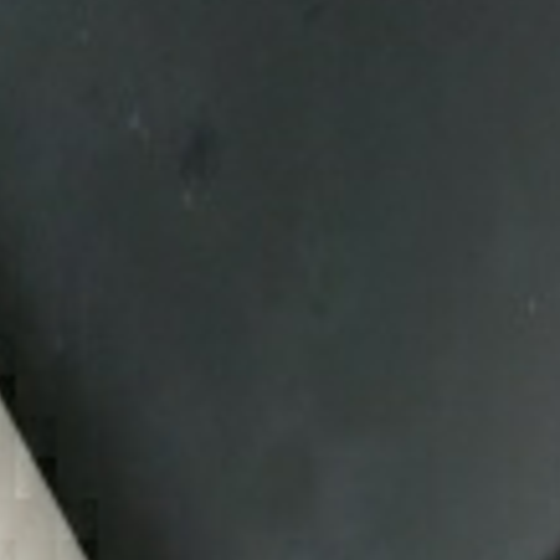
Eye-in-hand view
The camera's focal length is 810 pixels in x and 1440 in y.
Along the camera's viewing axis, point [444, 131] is 19.1 cm out.
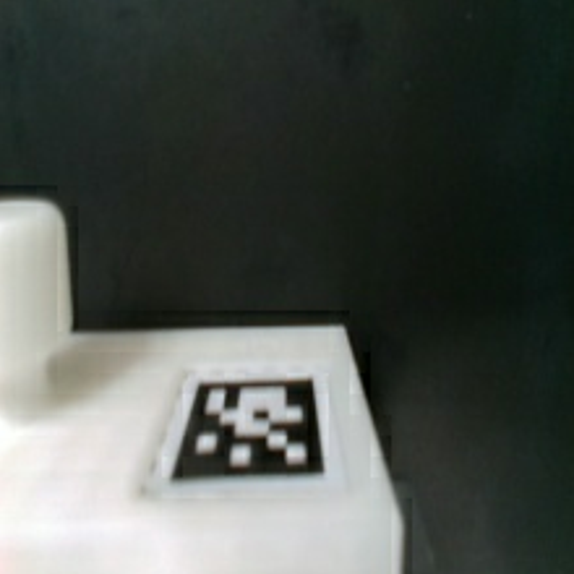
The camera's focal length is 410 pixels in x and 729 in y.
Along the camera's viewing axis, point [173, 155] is 9.7 cm out.
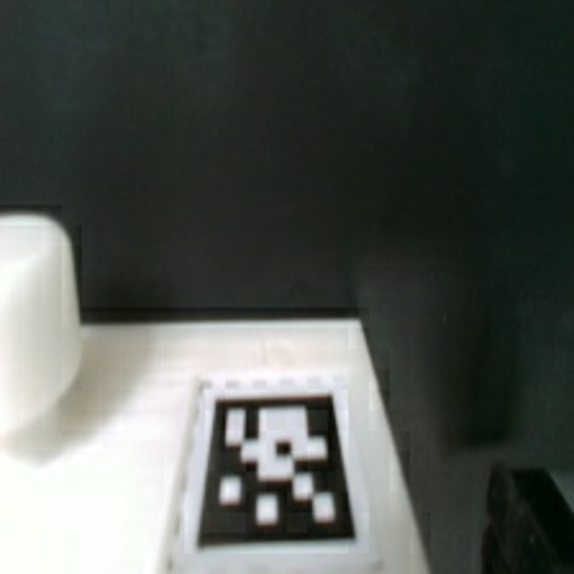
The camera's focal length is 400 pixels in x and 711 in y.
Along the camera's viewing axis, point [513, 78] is 7.7 cm out.
